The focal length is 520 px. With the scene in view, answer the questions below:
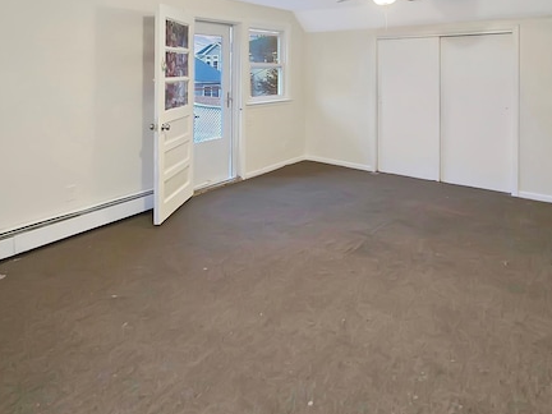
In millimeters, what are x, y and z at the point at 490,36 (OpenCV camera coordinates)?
(2322, -1852, 5587)

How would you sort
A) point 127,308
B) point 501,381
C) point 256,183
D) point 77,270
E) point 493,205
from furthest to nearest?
point 256,183 > point 493,205 > point 77,270 > point 127,308 > point 501,381

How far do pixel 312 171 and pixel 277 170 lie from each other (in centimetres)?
46

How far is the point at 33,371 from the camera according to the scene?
2368 mm

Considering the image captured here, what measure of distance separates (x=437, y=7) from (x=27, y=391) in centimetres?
524

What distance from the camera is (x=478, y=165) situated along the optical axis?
5.96m

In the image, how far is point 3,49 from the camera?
3594mm

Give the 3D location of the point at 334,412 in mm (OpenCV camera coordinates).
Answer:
(234, 823, 2093)

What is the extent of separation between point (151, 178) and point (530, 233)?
11.3ft

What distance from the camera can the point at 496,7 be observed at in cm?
524

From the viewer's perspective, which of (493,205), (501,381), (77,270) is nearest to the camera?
(501,381)

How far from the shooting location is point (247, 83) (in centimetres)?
621

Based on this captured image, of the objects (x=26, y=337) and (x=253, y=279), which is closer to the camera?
(x=26, y=337)

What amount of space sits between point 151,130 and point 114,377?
3045 mm

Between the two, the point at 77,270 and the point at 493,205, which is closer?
the point at 77,270

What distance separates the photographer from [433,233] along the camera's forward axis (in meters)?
4.34

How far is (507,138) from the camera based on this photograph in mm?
5623

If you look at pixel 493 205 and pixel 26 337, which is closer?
pixel 26 337

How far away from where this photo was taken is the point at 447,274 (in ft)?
11.4

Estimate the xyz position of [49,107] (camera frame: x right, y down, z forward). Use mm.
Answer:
(-1750, -765, 3975)

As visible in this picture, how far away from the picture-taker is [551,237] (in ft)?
13.8

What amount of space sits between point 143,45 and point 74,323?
2.87m

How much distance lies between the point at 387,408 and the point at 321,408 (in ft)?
0.89
